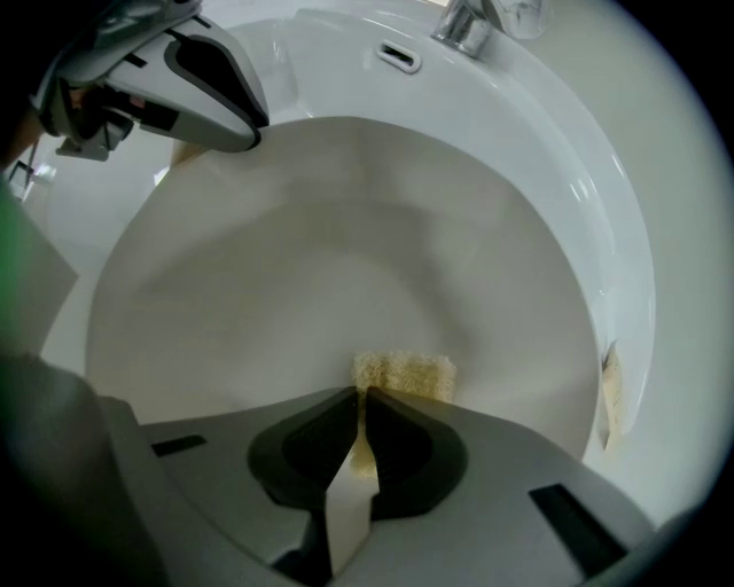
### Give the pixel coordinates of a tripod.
Not in the image

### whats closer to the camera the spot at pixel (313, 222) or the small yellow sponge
The small yellow sponge

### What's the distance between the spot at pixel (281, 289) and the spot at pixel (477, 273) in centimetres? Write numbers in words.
Fifteen centimetres

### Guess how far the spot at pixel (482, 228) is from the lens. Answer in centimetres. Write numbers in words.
Ten centimetres

